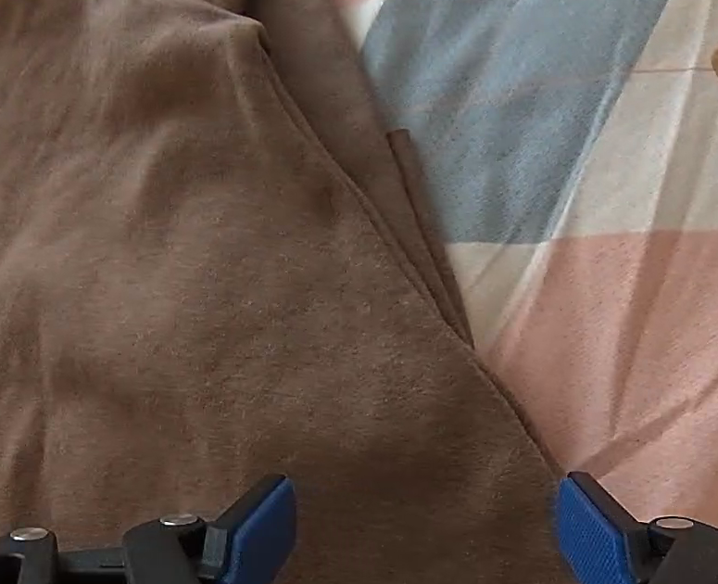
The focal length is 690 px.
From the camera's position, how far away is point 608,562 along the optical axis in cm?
9.7

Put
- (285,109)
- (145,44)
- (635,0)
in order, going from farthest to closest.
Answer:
(145,44) > (285,109) > (635,0)

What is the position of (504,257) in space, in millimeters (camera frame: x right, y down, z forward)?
(54, -13, 255)

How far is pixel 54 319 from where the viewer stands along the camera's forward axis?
0.34 metres

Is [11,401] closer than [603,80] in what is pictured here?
No

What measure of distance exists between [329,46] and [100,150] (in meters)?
0.14

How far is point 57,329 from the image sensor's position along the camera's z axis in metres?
0.33

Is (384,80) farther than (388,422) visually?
Yes

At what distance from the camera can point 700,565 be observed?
0.255ft

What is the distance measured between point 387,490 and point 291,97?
0.17 metres

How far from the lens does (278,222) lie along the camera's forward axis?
277mm

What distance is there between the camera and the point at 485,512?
23.4 centimetres

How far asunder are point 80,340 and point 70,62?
0.17 metres

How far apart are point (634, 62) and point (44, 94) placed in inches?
12.98

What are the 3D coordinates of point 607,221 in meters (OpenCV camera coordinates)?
(0.089, -0.027, 0.238)

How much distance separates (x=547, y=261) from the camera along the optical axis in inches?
9.73

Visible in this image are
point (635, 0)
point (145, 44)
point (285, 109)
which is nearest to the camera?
point (635, 0)

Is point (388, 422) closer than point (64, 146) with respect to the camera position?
Yes

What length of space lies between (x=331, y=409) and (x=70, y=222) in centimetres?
18.3

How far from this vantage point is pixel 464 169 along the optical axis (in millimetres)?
265

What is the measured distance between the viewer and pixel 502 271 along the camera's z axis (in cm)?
25.4

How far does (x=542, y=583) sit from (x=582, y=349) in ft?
0.28

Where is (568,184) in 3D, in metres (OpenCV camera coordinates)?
(0.077, -0.040, 0.247)
